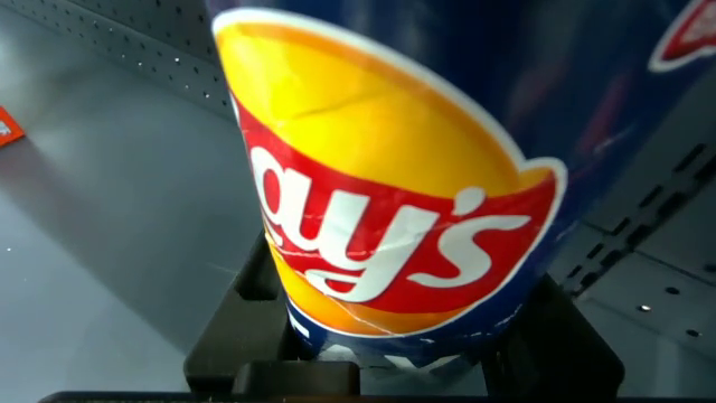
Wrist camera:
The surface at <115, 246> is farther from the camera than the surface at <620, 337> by 0.048 m.
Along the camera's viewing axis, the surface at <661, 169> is 0.158 m out.
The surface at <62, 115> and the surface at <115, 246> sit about 0.205 m from each other.
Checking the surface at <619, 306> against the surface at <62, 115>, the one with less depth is the surface at <619, 306>.
